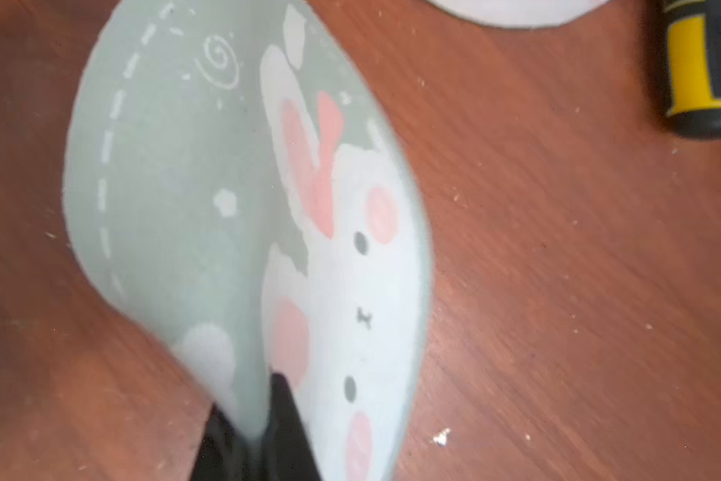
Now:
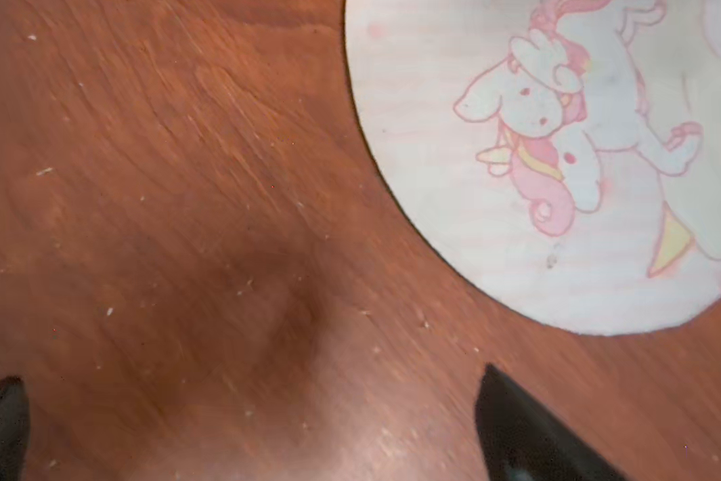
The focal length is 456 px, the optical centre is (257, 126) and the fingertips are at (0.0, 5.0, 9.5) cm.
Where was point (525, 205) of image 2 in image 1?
out of view
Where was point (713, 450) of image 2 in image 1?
[576, 105]
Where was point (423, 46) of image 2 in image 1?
out of view
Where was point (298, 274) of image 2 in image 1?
out of view
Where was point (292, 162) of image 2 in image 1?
out of view
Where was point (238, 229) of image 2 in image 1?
out of view
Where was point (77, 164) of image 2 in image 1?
out of view
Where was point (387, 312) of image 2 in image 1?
[353, 4]
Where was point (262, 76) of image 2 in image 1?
out of view
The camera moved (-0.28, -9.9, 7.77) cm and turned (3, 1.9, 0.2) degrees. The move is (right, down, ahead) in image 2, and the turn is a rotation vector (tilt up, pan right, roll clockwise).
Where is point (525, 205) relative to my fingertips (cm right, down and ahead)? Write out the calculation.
Match in image 1: out of view, so can't triangulate
Depth by eye ≈ 15.7 cm
Right of the camera ≈ 9.2 cm
Down from the camera ≈ 2.5 cm
Offset = (right, down, depth) - fingertips = (9.2, 2.5, 15.7) - (0.0, 5.0, 9.5) = (9.2, -2.5, 6.2) cm
Between the fingers? no
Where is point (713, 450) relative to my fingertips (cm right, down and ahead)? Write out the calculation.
Match in image 1: (576, 105)
Lens distortion: small
Corrected for the turn = (576, 105) rotated by (-3, -1.9, -0.2) degrees = (554, 128)
Parallax in y = 128 - 450 = -322 px
Pixels from centre = 128 - 126 = 2 px
Depth = (focal length × move down - pixels from centre × move ahead) / parallax = (456 × (-9.9) - 2 × 7.77) / (-322) = (-4514.4 - 15.54) / (-322) = -4529.94 / (-322) = 14.1 cm
Right of the camera ≈ 14.2 cm
Down from the camera ≈ 9.4 cm
Offset = (right, down, depth) - fingertips = (14.2, 9.4, 14.1) - (0.0, 5.0, 9.5) = (14.2, 4.4, 4.6) cm
Between the fingers? no
